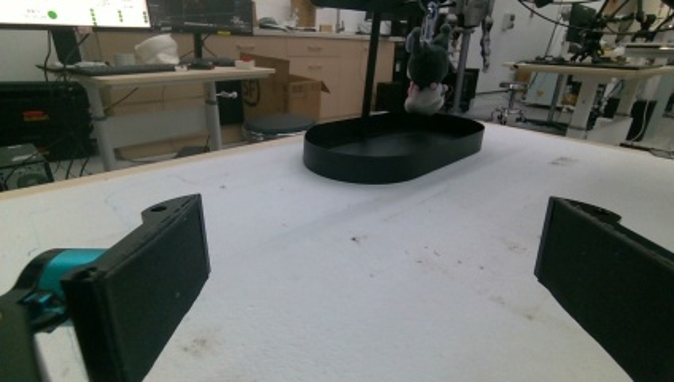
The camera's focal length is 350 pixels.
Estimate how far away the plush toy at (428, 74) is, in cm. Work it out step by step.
True span ~ 10.1 cm
Endpoints: (428, 42), (428, 113)
Span in the image = 113 - 42 = 71 px
Distance from the camera = focal length * true span / span in the image = 350 * 10.1 / 71 = 49.8 cm
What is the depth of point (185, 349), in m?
0.164
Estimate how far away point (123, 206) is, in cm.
29.9
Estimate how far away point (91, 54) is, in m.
1.616
